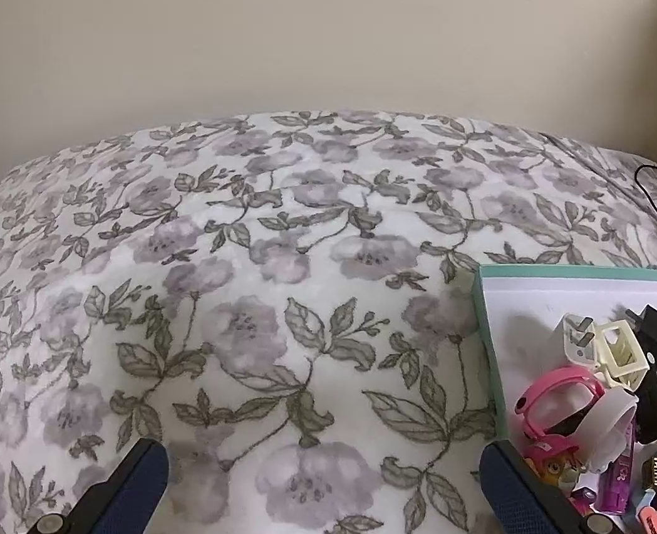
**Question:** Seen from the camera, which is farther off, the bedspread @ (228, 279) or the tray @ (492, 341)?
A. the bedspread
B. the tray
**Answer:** A. the bedspread

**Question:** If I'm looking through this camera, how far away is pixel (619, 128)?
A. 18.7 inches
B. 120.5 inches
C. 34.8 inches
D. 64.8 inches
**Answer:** A. 18.7 inches

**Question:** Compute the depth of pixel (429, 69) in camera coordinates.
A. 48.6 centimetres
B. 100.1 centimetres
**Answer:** A. 48.6 centimetres

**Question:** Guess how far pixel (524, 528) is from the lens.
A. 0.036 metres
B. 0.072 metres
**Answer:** B. 0.072 metres

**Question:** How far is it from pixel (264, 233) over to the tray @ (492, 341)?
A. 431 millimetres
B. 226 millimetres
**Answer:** B. 226 millimetres

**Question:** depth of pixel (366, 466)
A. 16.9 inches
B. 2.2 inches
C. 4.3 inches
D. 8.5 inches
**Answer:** D. 8.5 inches

